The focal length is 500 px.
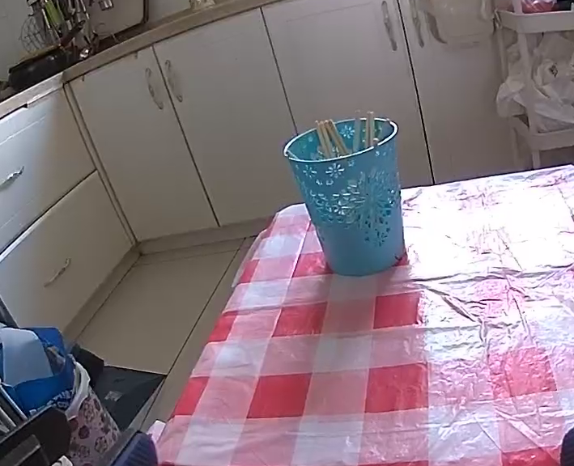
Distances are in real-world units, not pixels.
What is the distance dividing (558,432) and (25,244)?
1.43 m

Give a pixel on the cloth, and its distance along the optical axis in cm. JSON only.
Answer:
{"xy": [438, 369], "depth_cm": 41.5}

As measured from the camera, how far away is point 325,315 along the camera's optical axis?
537mm

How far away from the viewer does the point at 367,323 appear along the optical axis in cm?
50.4

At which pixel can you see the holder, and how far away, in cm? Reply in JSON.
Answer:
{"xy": [353, 199], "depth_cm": 52.9}

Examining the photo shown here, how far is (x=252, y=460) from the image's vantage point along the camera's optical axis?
38.2cm

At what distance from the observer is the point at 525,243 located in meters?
0.54

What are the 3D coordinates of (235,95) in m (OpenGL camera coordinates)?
(-0.162, 0.412, -1.456)

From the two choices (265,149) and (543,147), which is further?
(265,149)

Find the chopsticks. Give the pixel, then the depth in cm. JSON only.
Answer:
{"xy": [328, 137], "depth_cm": 60.9}

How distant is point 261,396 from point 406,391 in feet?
0.45

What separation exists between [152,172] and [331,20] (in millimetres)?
784

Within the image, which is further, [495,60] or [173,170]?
[173,170]

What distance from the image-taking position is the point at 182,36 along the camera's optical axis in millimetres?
1393

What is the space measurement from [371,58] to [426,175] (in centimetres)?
38.9

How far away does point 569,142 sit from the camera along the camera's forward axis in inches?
39.24

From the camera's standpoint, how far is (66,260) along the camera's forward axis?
1.50 meters

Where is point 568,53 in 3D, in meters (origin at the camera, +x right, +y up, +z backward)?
(0.611, 0.427, -0.942)

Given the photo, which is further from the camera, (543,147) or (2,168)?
(2,168)

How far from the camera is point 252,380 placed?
1.555ft
